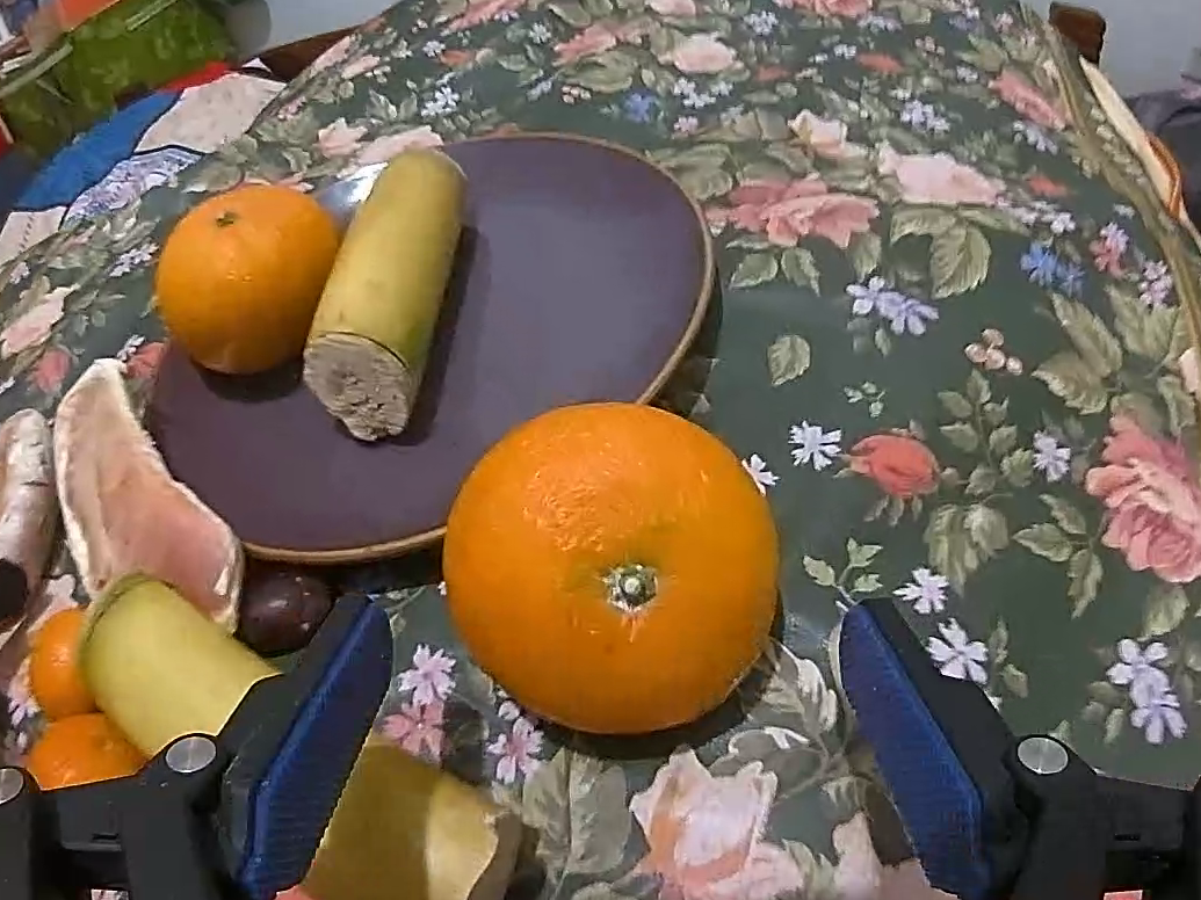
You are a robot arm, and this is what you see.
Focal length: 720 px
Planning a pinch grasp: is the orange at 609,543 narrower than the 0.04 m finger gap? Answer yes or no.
no
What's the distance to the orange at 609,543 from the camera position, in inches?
Around 4.6 in.
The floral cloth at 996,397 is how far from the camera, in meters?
It's about 0.187 m away.
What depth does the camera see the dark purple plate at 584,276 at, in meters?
Estimated at 0.226 m.
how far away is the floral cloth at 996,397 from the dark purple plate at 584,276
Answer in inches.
About 5.2 in apart.
